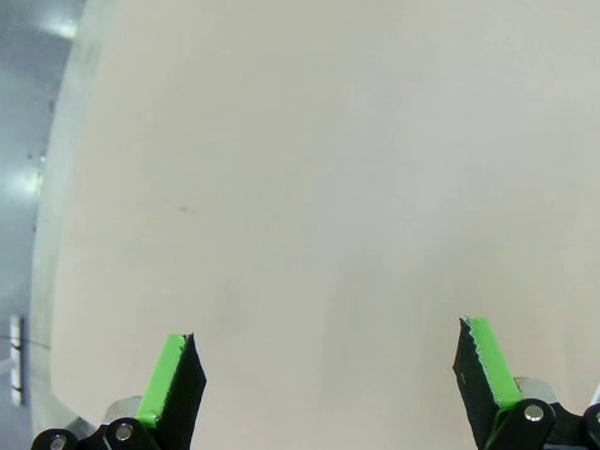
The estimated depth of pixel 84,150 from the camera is 49 cm.
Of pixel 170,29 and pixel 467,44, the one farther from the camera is pixel 170,29.
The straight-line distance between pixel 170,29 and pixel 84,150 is 17 cm.
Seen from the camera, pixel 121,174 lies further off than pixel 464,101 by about 12 cm.
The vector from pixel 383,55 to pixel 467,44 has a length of 8 cm.
